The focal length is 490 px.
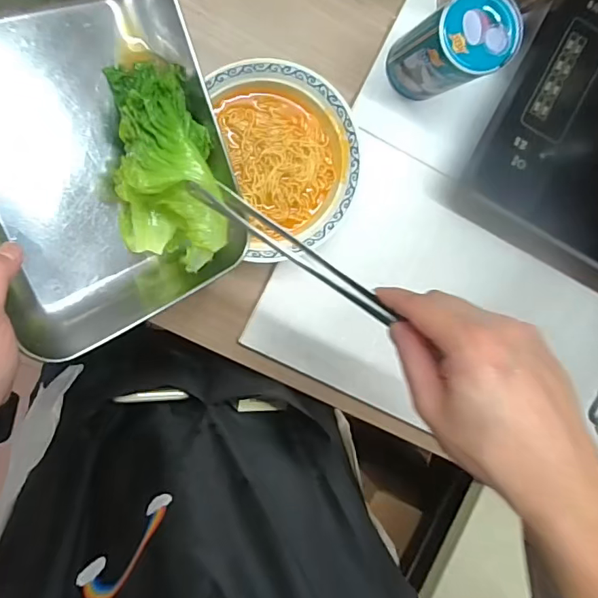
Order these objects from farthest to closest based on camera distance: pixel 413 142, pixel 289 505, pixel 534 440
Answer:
pixel 413 142 → pixel 289 505 → pixel 534 440

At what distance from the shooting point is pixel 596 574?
0.948 ft

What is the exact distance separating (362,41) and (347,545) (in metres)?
0.478

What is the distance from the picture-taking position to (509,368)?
0.277 metres

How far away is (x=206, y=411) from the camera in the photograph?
17.39 inches

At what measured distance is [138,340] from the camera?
2.139 ft

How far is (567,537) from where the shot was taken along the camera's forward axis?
284 millimetres

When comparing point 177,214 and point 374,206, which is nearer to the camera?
point 177,214

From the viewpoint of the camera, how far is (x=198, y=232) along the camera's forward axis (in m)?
0.353

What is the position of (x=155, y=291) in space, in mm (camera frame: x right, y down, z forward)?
(-124, -8, 404)

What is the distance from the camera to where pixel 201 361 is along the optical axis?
0.620m

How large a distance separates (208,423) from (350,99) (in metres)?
0.367

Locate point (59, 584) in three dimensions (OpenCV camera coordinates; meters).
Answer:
(-0.132, 0.154, 0.272)

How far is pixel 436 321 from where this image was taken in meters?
0.298

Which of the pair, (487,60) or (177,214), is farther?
(487,60)

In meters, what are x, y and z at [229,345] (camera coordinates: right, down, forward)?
(-0.079, 0.048, 0.537)

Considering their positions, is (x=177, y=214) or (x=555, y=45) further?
(x=555, y=45)

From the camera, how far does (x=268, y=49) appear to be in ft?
1.665

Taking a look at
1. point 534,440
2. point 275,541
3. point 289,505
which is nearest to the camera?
point 534,440

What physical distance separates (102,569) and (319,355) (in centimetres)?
30.3

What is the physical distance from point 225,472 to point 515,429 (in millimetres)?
187

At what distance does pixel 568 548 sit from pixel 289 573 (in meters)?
0.143

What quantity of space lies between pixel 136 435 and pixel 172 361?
224 millimetres
